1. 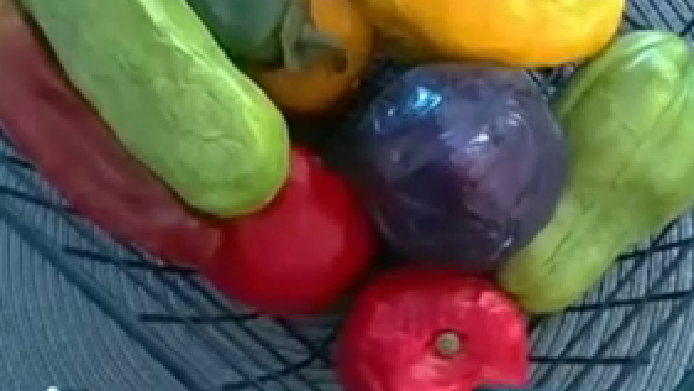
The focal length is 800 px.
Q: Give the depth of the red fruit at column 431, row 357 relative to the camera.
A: 0.262 meters
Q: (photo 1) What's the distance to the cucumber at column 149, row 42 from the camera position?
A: 0.238 meters
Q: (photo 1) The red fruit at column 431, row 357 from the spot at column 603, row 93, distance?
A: 0.104 meters
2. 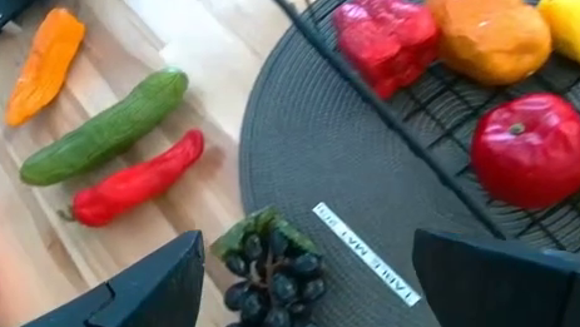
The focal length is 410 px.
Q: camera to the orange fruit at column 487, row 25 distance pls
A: 0.273 meters
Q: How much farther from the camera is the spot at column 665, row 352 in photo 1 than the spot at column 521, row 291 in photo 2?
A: 0.257 meters
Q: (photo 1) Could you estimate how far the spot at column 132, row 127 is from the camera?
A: 0.240 meters
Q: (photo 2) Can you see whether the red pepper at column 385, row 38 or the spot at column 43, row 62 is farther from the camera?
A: the spot at column 43, row 62
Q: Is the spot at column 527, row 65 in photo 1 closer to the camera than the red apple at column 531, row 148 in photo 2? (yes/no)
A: no
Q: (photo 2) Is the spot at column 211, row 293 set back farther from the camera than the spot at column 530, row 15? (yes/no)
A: yes
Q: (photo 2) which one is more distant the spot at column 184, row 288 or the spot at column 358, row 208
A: the spot at column 358, row 208
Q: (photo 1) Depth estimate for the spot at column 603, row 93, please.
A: 0.284 meters
